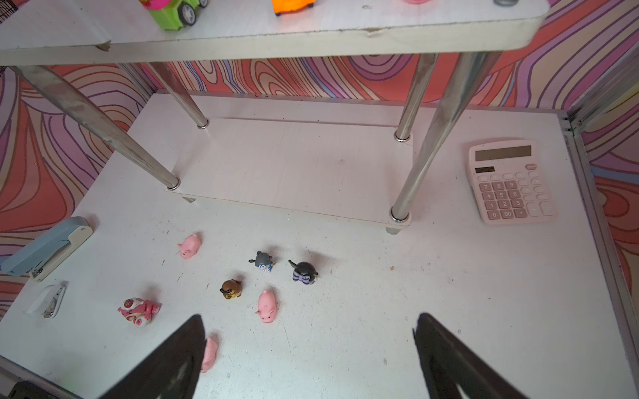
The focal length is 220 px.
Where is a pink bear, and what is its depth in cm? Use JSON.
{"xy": [138, 310], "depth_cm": 40.5}
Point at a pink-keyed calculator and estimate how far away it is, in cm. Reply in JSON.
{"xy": [512, 181], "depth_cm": 42.3}
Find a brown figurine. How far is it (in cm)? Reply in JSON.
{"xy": [230, 288], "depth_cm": 40.2}
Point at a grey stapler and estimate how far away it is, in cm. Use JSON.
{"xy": [45, 247], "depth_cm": 49.0}
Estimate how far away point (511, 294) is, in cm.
36.7
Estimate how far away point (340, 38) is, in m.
0.147
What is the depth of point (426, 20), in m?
0.132
